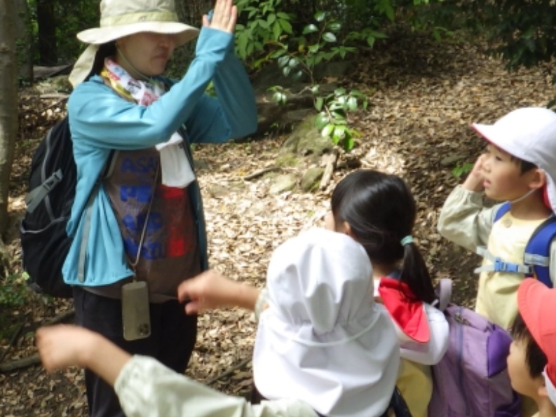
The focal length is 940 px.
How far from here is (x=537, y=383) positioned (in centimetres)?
237

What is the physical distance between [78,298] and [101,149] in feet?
1.87

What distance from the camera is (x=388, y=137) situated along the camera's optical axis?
749 centimetres

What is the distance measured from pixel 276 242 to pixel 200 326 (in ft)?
3.48

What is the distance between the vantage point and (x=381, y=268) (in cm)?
285

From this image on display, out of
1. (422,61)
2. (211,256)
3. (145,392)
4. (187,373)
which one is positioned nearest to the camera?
(145,392)

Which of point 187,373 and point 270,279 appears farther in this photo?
point 187,373

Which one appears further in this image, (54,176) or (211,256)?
(211,256)

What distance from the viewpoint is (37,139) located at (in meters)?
7.47

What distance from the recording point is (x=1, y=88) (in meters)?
5.89

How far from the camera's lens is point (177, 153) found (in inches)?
131

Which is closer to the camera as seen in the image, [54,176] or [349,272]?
[349,272]

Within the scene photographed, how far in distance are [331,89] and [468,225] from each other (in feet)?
15.6

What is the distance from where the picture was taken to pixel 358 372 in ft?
6.66

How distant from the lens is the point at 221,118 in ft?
11.2

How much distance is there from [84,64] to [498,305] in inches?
66.4

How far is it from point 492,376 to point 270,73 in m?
6.08

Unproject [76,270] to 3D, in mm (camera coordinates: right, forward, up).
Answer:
(-713, 3261, -217)

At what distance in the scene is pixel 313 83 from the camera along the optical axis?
7649 mm

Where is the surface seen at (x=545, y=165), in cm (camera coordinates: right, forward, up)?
(84, 302, 14)

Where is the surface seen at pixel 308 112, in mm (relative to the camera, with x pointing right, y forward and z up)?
(255, 7952, 815)

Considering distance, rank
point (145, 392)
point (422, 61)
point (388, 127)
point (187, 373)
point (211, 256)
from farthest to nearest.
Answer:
1. point (422, 61)
2. point (388, 127)
3. point (211, 256)
4. point (187, 373)
5. point (145, 392)

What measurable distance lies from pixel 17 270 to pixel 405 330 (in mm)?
3800
